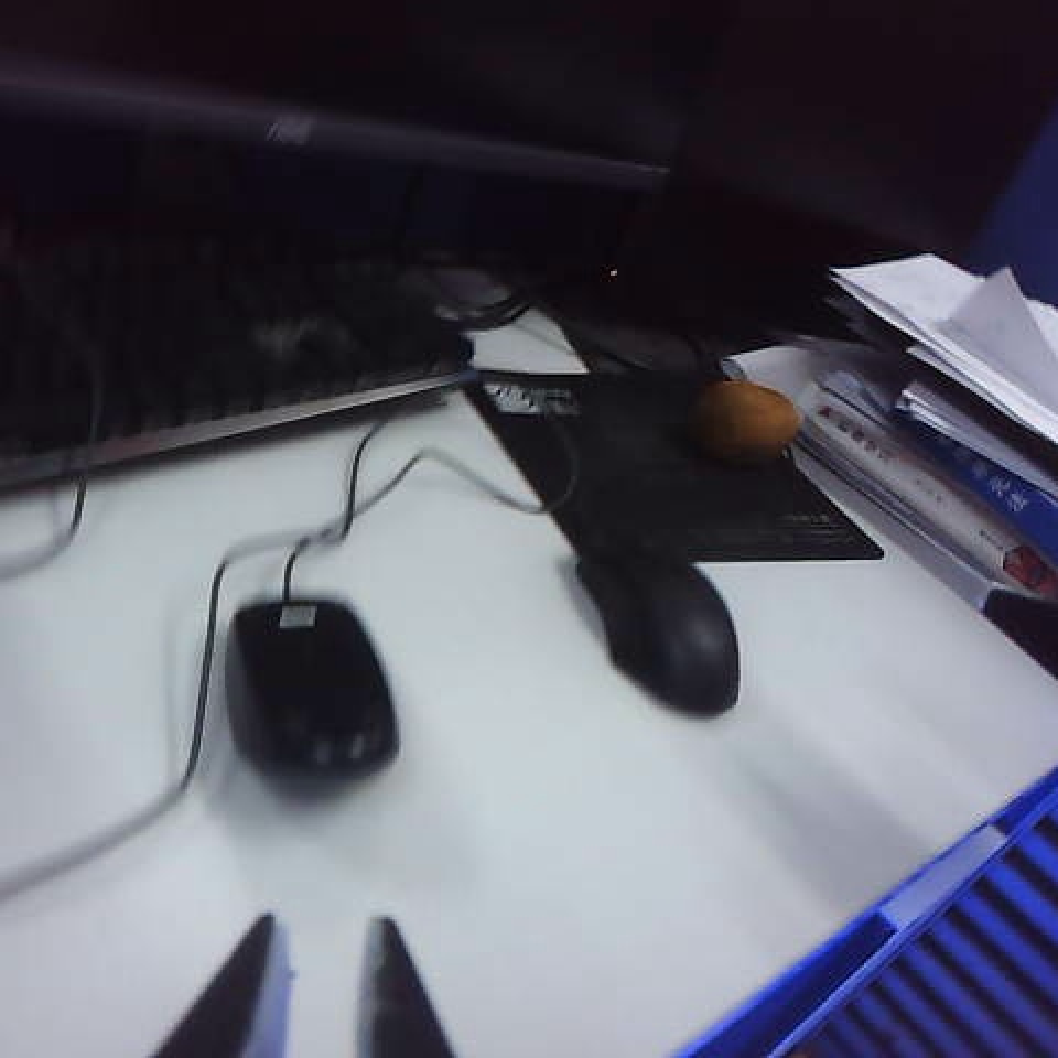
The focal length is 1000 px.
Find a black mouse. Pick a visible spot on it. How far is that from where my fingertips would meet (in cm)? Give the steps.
Where the fingertips would meet: at (326, 932), depth ~ 9.5 cm
Black mouse: at (673, 640), depth ~ 47.1 cm
Forward = object depth - fingertip depth = 47.1 - 9.5 = 37.6 cm
Right of the fingertips ~ 12.6 cm
Down from the fingertips ~ 1.3 cm
Total distance = sqrt(forward**2 + right**2 + down**2) = sqrt(37.6**2 + 12.6**2 + 1.3**2) = 39.7 cm
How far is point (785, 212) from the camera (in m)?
0.788
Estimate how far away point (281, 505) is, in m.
0.505
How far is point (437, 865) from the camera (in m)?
0.365
